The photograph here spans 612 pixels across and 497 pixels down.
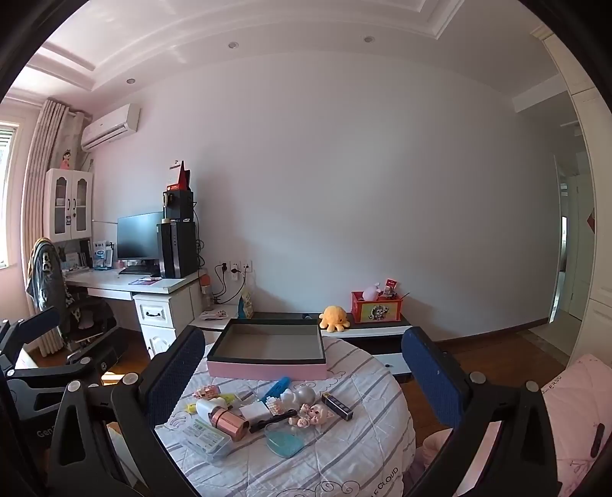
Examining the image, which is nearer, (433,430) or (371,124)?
(433,430)

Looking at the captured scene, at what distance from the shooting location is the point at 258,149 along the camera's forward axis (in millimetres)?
1586

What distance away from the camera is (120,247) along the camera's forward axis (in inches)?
61.15

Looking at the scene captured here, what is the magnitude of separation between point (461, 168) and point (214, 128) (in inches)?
81.35

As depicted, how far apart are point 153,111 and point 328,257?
211.3cm

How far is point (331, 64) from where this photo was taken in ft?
4.744

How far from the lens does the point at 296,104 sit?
1.525 m

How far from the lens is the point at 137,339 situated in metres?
1.828

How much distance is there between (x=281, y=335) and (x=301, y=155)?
1328 mm

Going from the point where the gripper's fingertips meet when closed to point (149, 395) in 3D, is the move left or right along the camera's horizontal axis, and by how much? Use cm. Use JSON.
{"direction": "left", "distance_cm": 5.8}

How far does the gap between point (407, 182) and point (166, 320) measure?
190.5cm

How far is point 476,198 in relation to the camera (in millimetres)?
1562

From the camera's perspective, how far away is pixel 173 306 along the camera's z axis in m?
1.231

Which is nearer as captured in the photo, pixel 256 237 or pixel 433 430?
pixel 433 430

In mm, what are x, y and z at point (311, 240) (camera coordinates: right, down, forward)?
(68, -154, 1665)

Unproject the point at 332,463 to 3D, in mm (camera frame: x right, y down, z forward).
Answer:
(48, 309, 262)

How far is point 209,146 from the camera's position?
159.0 cm

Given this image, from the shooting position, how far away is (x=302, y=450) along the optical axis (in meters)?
0.293

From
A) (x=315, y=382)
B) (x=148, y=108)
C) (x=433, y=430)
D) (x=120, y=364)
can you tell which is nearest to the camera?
(x=315, y=382)

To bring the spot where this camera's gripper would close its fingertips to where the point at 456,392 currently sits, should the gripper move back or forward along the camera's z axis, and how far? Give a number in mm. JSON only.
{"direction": "back", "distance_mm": 70}

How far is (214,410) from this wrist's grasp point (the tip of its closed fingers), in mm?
332

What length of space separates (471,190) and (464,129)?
58.1 centimetres

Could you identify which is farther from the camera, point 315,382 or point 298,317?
point 298,317

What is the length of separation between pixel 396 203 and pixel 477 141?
3.665 ft

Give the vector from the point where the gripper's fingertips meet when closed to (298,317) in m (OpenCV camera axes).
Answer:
(-0.019, 0.350, 1.484)

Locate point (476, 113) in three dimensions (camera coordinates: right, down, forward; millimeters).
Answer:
(1659, -1410, 1424)

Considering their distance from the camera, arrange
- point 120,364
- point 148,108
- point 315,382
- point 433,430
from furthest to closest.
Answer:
point 148,108 → point 120,364 → point 433,430 → point 315,382
